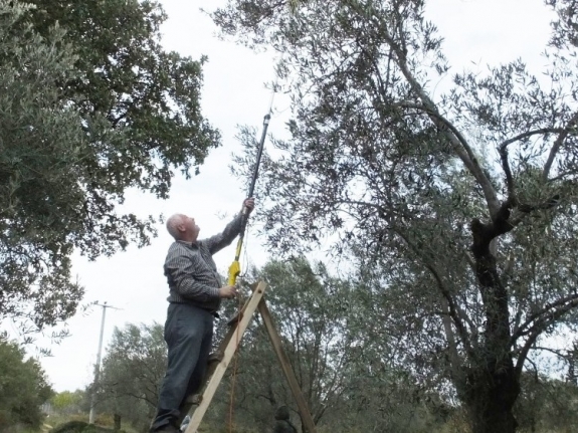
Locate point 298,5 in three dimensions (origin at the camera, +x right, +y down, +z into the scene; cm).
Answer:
(13, -291, 848)

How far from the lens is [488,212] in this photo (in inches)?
355

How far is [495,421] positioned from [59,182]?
6.61m

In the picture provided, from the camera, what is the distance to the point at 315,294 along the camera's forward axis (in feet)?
65.2

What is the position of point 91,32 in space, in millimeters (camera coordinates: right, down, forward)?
(-4614, -4309, 14425)

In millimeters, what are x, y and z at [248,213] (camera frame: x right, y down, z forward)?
(-390, -29, 5963)

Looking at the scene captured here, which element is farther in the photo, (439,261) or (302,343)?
(302,343)

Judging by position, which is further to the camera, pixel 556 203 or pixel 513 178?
pixel 513 178

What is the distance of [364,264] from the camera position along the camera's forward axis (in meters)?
8.81

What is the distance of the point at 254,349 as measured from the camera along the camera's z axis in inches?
1002

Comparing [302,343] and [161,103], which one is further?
[302,343]

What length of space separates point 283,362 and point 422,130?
12.7ft

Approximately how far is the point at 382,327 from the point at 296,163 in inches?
101

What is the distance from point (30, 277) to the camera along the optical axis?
31.4 feet

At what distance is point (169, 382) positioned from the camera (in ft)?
16.3

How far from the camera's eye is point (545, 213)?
20.8 ft

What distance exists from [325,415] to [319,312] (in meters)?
8.08

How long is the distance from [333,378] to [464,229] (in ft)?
59.8

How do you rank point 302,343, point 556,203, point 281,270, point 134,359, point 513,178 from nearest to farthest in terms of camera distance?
1. point 556,203
2. point 513,178
3. point 281,270
4. point 302,343
5. point 134,359

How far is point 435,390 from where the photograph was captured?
8.51m

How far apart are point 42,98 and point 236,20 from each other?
432cm

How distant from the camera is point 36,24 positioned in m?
12.4

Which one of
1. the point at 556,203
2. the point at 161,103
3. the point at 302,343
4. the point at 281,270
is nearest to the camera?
the point at 556,203
